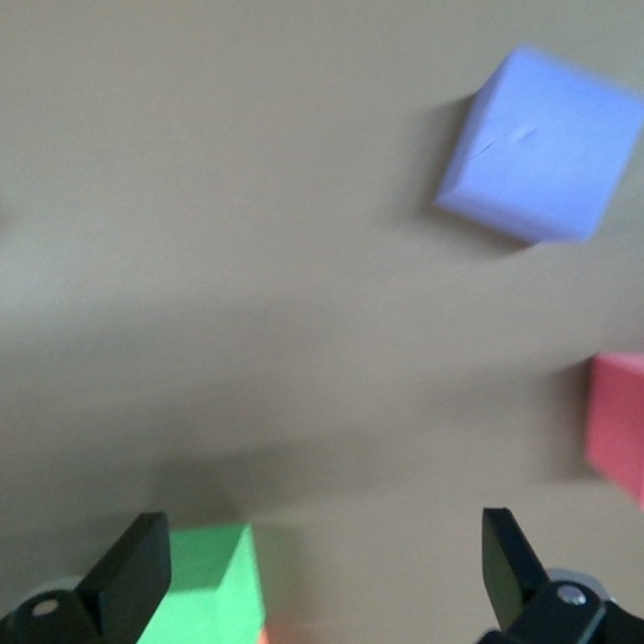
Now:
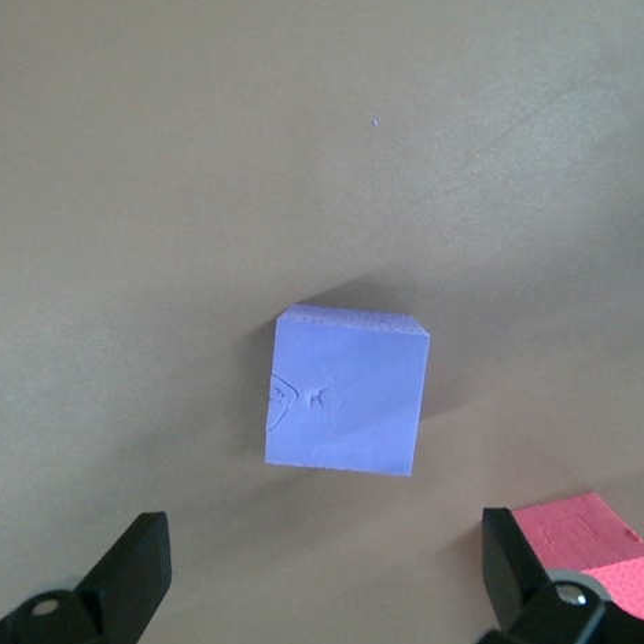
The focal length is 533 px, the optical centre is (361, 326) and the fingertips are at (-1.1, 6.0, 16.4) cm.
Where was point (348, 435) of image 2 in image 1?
[542, 184]
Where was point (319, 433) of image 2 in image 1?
[517, 172]
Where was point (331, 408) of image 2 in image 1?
[534, 152]
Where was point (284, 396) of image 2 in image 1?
[495, 128]
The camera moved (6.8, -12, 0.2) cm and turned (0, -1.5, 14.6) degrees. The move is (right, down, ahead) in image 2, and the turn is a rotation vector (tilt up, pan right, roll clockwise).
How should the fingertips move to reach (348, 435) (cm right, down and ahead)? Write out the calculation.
In image 1: (542, 184)
Lens distortion: small
Corrected for the turn = (542, 184) rotated by (0, 1.5, -14.6) degrees = (515, 140)
Parallax in y = 140 - 435 = -295 px
Pixels from centre = 140 - 326 = -186 px
Depth = (focal length × move down - pixels from centre × move ahead) / parallax = (533 × (-12) - (-186) × 0.2) / (-295) = (-6396 - (-37.2)) / (-295) = -6358.8 / (-295) = 21.6 cm
Right of the camera = (x - centre x) × depth / focal length = (348 - 361) × 21.6 / 533 = -0.5 cm
Down from the camera = (y - centre y) × depth / focal length = (435 - 326) × 21.6 / 533 = 4.4 cm
From the fingertips = (right, down, depth) - fingertips = (-0.5, 4.4, 21.6) - (-1.1, 6.0, 16.4) = (0.6, -1.6, 5.2) cm
If I closed now, would that point be between the fingertips? no
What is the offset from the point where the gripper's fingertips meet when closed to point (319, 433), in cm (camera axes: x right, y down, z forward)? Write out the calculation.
In image 1: (517, 172)
Lens distortion: small
Corrected for the turn = (517, 172) rotated by (0, 1.5, -14.6) degrees = (488, 135)
Parallax in y = 135 - 433 = -298 px
Pixels from centre = 135 - 326 = -191 px
Depth = (focal length × move down - pixels from centre × move ahead) / parallax = (533 × (-12) - (-191) × 0.2) / (-298) = (-6396 - (-38.2)) / (-298) = -6357.8 / (-298) = 21.3 cm
Right of the camera = (x - centre x) × depth / focal length = (319 - 361) × 21.3 / 533 = -1.7 cm
Down from the camera = (y - centre y) × depth / focal length = (433 - 326) × 21.3 / 533 = 4.3 cm
From the fingertips = (right, down, depth) - fingertips = (-1.7, 4.3, 21.3) - (-1.1, 6.0, 16.4) = (-0.6, -1.7, 4.9) cm
If I closed now, would that point be between the fingertips? no
